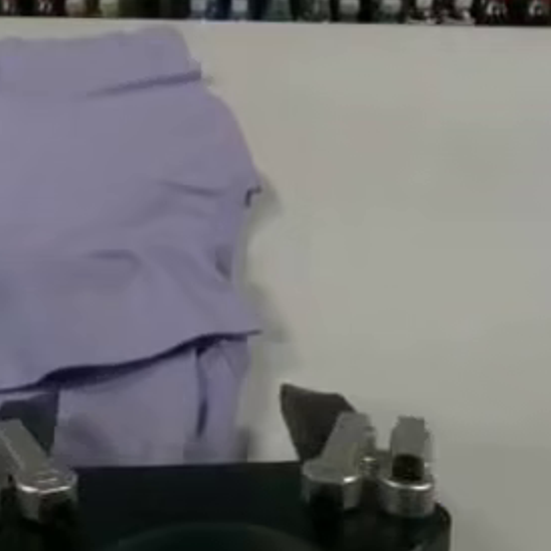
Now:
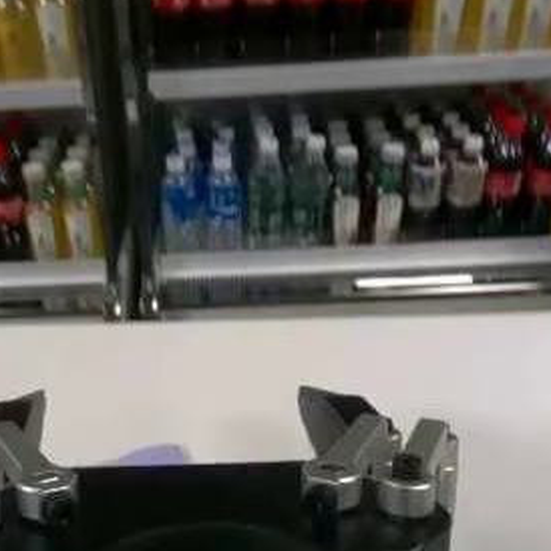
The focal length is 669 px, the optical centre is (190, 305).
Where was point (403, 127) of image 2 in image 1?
out of view
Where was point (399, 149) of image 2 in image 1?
[396, 1]
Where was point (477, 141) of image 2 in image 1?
out of view
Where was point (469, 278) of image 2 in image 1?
hidden
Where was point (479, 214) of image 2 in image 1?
hidden
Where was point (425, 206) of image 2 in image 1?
hidden
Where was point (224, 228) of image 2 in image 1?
hidden
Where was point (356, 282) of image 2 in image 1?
hidden
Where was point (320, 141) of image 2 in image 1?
out of view
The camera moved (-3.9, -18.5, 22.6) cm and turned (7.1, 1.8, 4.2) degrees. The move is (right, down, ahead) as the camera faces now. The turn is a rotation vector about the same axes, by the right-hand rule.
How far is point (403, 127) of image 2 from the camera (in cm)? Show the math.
Same point in image 1: out of view, so can't triangulate
Depth by eye ≈ 125.2 cm
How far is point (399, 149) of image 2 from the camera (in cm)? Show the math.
Same point in image 1: (396, 1)
Lens distortion: small
With the camera's turn undone = (396, 1) rotated by (-7.1, -1.8, -4.2) degrees = (346, 86)
Disparity in y = 86 - 149 = -63 px
Pixels from centre = 86 - 305 = -219 px
Depth = (focal length * move down - pixels from centre * move ahead) / disparity = (669 * (-18.5) - (-219) * 22.6) / (-63) = (-12376.5 - (-4949.4)) / (-63) = -7427.1 / (-63) = 117.9 cm
